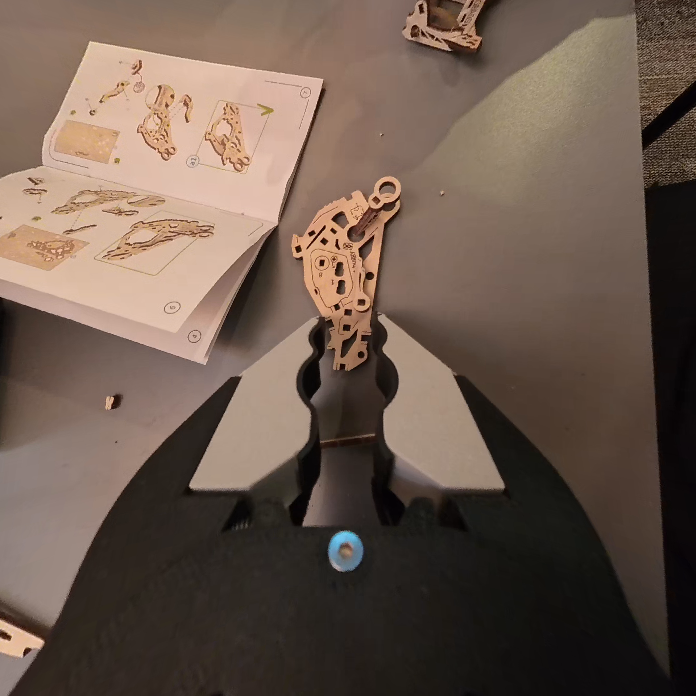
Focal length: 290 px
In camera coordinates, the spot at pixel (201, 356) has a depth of 13.6 cm.
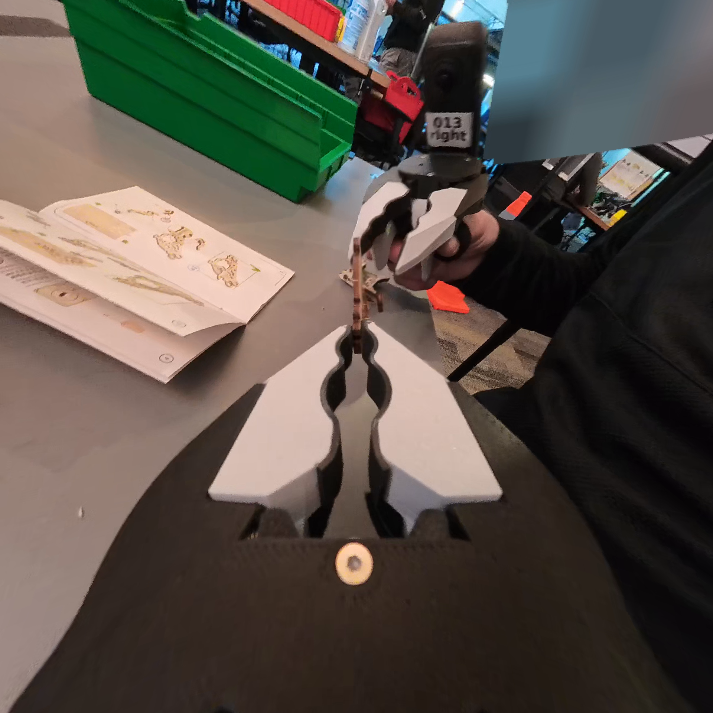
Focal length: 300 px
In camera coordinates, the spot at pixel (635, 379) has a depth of 20.1 cm.
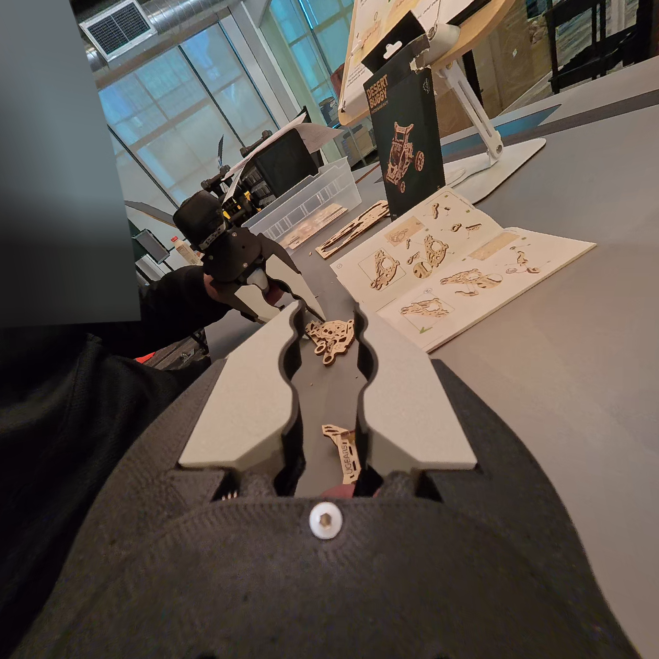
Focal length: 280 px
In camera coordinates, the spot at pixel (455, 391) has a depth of 8.2 cm.
